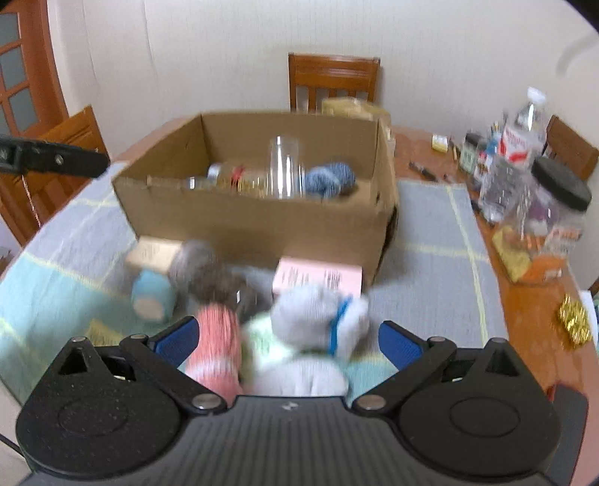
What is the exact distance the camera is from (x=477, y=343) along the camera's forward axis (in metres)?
0.224

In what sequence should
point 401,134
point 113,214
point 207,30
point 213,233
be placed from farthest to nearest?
point 207,30
point 401,134
point 113,214
point 213,233

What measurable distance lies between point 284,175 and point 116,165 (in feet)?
1.517

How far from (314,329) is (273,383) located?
50 millimetres

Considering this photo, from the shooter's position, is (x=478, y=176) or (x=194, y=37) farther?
(x=194, y=37)

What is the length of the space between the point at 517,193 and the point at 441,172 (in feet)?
0.680

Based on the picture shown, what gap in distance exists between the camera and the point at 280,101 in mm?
1174

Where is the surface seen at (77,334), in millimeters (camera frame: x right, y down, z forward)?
(-246, 89, 241)

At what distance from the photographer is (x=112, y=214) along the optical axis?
1.287 ft

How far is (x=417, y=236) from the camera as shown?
1.099ft

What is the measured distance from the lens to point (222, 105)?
4.065ft

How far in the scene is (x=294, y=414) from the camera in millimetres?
53

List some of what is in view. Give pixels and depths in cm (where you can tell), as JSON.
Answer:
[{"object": "pink roll", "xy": [214, 346], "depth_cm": 18.4}, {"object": "pink carton", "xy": [318, 279]}, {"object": "grey soft toy", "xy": [311, 317], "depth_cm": 17.9}, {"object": "striped cloth", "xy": [431, 239], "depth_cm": 33.1}]

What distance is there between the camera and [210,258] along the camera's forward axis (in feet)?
0.860

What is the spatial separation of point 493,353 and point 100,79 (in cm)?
203.3

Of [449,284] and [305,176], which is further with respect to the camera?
[305,176]

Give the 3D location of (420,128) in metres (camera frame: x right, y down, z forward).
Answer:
(0.599, -0.597, 1.092)

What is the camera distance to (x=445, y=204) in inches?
15.12
